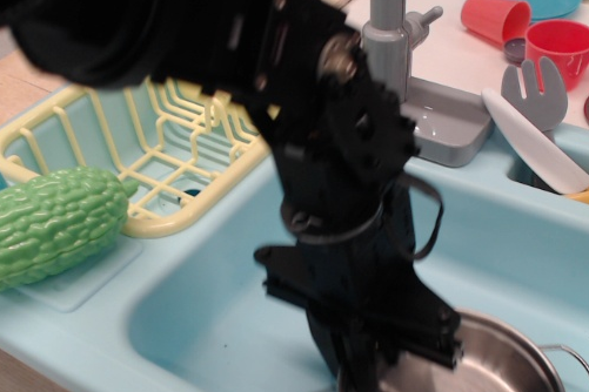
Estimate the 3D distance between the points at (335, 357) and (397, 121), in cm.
12.6
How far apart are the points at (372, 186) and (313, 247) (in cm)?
4.2
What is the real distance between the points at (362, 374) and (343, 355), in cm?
1.5
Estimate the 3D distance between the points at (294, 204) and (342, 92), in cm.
6.2
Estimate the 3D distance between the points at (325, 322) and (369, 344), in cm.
2.4
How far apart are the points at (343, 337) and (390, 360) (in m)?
0.03
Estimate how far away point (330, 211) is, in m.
0.26
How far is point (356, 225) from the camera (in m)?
0.27
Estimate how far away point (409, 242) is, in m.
0.32
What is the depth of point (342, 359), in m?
0.34
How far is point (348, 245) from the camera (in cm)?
27.5
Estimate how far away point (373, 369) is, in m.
0.32
